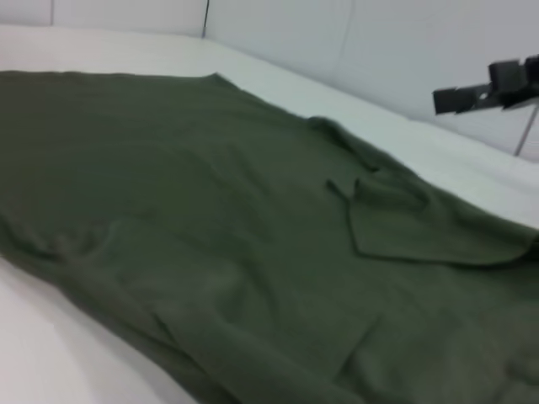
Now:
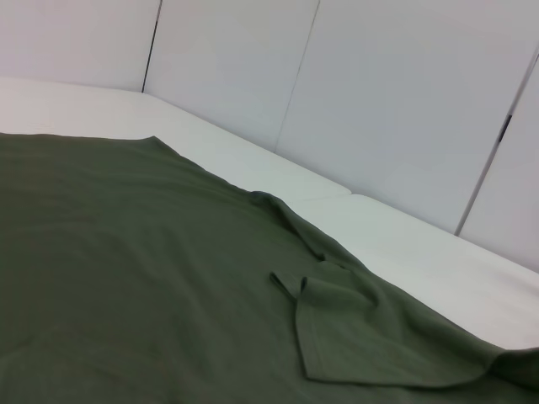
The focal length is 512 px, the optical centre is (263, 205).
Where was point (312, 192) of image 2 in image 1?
[369, 119]
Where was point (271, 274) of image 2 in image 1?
[327, 181]
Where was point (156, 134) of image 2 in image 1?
[218, 71]
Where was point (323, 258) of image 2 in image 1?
[377, 169]
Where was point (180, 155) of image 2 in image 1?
[241, 89]
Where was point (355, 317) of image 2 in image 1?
[405, 214]
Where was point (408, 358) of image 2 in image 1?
[454, 244]
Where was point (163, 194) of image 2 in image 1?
[228, 120]
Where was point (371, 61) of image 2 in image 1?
out of view
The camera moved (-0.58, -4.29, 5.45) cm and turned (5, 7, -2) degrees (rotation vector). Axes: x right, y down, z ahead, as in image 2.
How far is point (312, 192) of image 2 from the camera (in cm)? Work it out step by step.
Same point in image 1: (369, 119)
Lens distortion: small
Without the rotation = (369, 119) rotated by (-5, -7, 2) degrees = (306, 168)
Disparity in y = 168 − 192 = -24 px
Pixels from centre = 168 − 205 = -37 px
Depth = (focal length × move down − pixels from centre × move ahead) / disparity = (512 × (-4.29) − (-37) × 5.45) / (-24) = (-2196.48 − (-201.65)) / (-24) = -1994.83 / (-24) = 83.1 cm
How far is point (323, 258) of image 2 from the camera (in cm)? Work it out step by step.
Same point in image 1: (377, 169)
Lens distortion: small
Without the rotation = (377, 169) rotated by (-5, -7, 2) degrees = (313, 217)
Disparity in y = 217 − 258 = -41 px
Pixels from centre = 217 − 205 = 12 px
Depth = (focal length × move down − pixels from centre × move ahead) / disparity = (512 × (-4.29) − 12 × 5.45) / (-41) = (-2196.48 − 65.4) / (-41) = -2261.88 / (-41) = 55.2 cm
